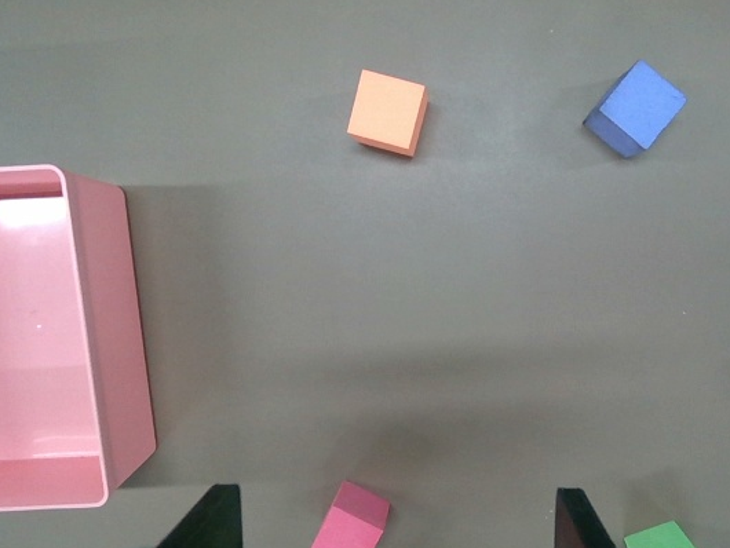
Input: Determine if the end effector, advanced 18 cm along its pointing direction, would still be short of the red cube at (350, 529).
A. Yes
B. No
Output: A
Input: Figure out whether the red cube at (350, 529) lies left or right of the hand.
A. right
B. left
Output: B
